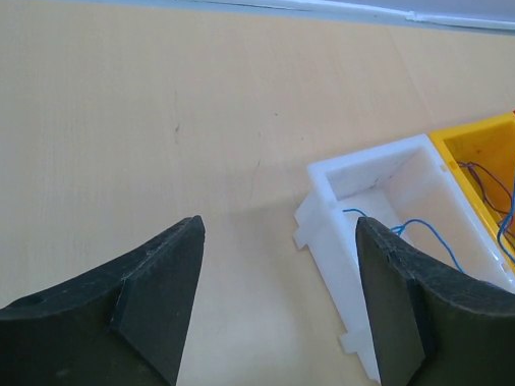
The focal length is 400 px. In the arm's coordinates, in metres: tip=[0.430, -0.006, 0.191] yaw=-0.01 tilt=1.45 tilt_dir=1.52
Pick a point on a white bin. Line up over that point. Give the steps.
White bin: at (399, 180)
Where the gripper would land: (222, 324)
Error right in the image ≈ 0.145 m
Error up in the image ≈ 0.125 m
Image right, in the arm's axes = (cos(yaw), sin(yaw)) = (cos(-0.01), sin(-0.01)) = (1.000, -0.010)
Image up, in the arm's axes = (-sin(yaw), cos(yaw)) = (0.010, 1.000)
Move = error right × image right + error up × image up = 0.145 × (1.000, -0.010) + 0.125 × (0.010, 1.000) = (0.146, 0.124) m
New position = tip + move = (0.430, -0.006) + (0.146, 0.124) = (0.576, 0.118) m
Length of the move = √(0.146² + 0.124²) = 0.192 m
Lined up before the move (within 0.02 m)? 0.192 ≥ 0.02, so no
